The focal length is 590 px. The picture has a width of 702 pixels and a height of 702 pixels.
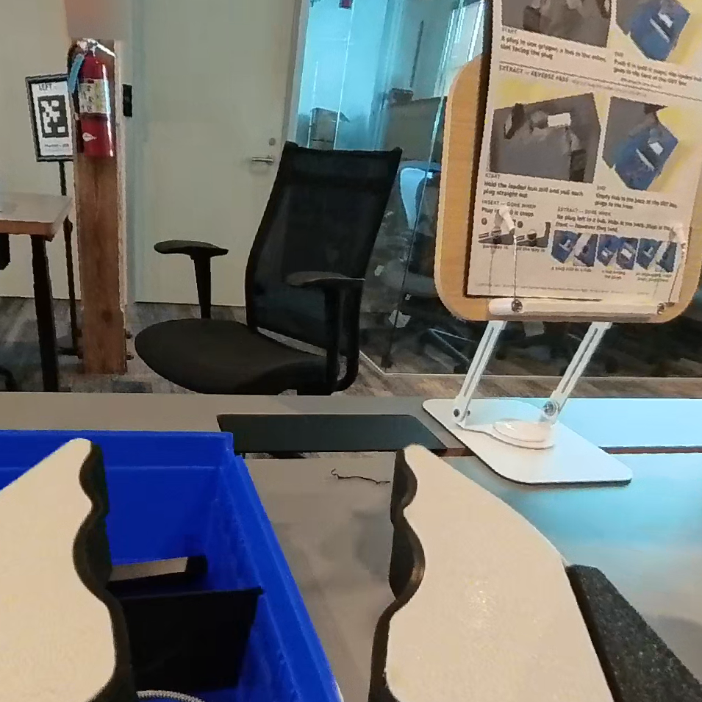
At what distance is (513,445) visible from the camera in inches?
28.54

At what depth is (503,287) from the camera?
0.66 m

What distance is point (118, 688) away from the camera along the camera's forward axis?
59mm

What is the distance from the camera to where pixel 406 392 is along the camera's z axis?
3.00m

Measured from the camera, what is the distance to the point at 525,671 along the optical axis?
0.229 feet

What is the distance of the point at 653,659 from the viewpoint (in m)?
0.07

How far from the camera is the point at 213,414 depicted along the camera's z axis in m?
0.69

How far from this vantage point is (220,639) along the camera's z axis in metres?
0.29

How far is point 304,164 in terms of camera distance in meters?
1.99

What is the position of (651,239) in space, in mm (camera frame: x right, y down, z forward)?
(309, -101, 743)
